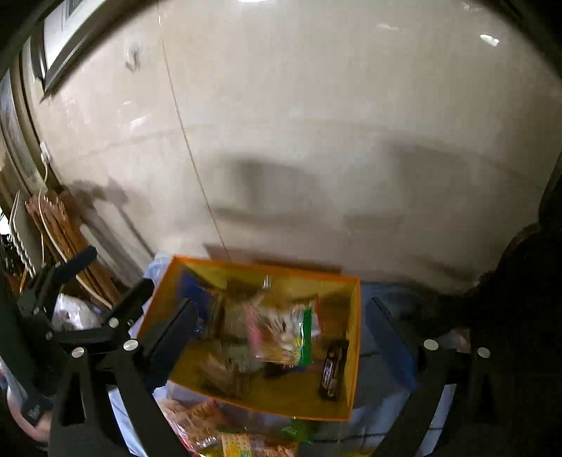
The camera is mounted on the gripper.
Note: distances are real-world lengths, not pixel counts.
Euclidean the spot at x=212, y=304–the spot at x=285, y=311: 144 millimetres
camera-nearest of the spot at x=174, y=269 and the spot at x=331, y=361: The spot at x=331, y=361
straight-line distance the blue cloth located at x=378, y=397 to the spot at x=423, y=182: 350 millimetres
